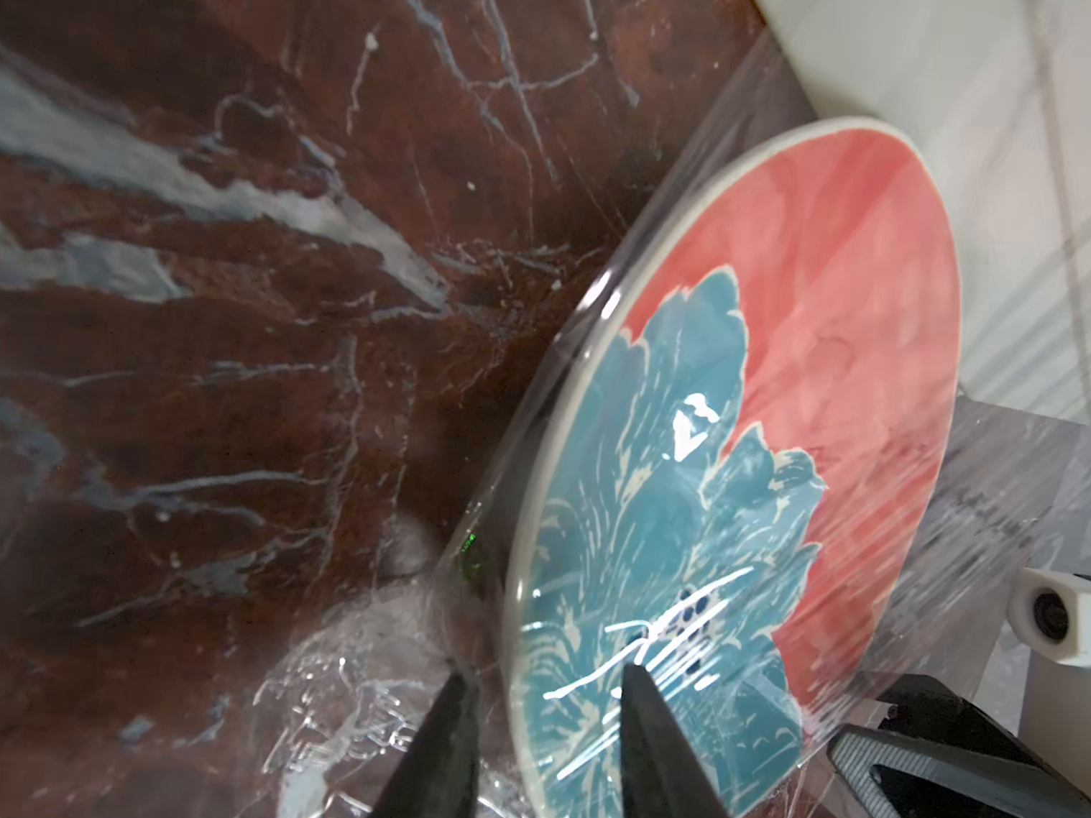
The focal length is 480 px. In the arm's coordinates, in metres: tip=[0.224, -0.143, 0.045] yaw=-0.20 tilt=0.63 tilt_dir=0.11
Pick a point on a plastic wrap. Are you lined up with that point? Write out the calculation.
Plastic wrap: pixel (343, 702)
Going straight down, the gripper lands at: (467, 592)
Gap right in the image: about -0.032 m
Gap up in the image: about -0.016 m
Image right, in the arm's axes = (cos(yaw), sin(yaw)) = (cos(-0.20), sin(-0.20)) = (0.980, -0.199)
Image up, in the arm's axes = (-sin(yaw), cos(yaw)) = (0.199, 0.980)
Move = gap right * image right + gap up * image up = -0.032 * (0.980, -0.199) + (-0.016) * (0.199, 0.980) = (-0.035, -0.009) m
Goal = tip + move = (0.224, -0.143) + (-0.035, -0.009) = (0.189, -0.152) m
Length of the move = sqrt((-0.035)^2 + (-0.009)^2) = 0.036 m
Lined up (within 0.02 m)? 0.036 >= 0.02, so no
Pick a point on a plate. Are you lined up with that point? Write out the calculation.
Plate: pixel (731, 486)
Going straight down, the gripper lands at: (467, 592)
Gap right in the image: about 0.077 m
Gap up in the image: about 0.016 m
Image right, in the arm's axes = (cos(yaw), sin(yaw)) = (cos(-0.20), sin(-0.20)) = (0.980, -0.199)
Image up, in the arm's axes = (-sin(yaw), cos(yaw)) = (0.199, 0.980)
Move = gap right * image right + gap up * image up = 0.077 * (0.980, -0.199) + 0.016 * (0.199, 0.980) = (0.079, 0.000) m
Goal = tip + move = (0.224, -0.143) + (0.079, 0.000) = (0.303, -0.143) m
Length of the move = sqrt(0.079^2 + 0.000^2) = 0.079 m
Lined up (within 0.02 m)? 0.079 >= 0.02, so no
